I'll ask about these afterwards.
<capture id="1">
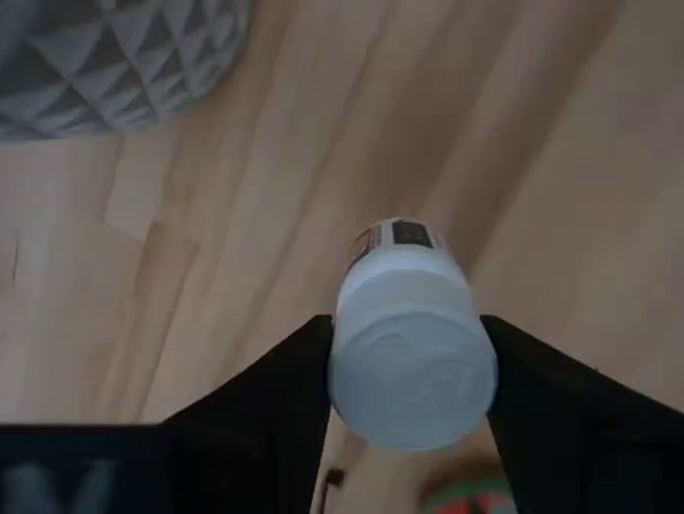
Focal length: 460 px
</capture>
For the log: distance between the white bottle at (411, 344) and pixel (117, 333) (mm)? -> 220
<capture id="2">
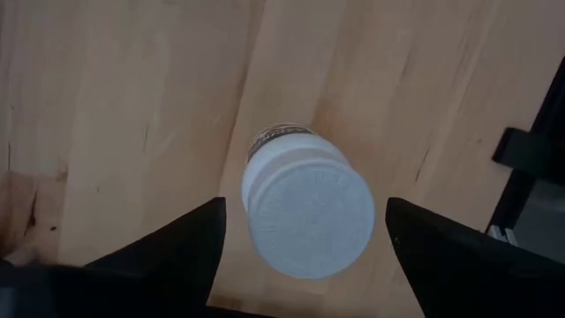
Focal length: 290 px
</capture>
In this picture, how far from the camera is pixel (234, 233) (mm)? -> 199
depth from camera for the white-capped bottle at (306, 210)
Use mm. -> 94
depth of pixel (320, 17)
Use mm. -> 172
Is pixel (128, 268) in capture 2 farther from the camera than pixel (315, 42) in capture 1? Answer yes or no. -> no
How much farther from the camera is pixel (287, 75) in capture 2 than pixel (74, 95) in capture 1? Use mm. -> 53
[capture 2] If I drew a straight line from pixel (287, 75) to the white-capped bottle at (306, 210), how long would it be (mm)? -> 110
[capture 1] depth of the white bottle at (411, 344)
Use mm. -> 85
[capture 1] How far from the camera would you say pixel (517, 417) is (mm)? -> 81
